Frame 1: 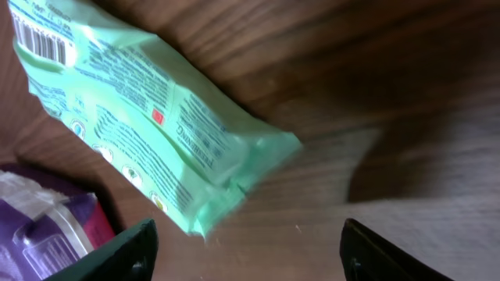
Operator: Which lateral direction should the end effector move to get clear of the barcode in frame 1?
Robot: right
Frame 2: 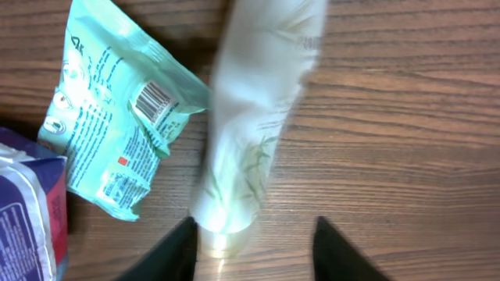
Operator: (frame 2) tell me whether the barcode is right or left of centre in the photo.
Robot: left
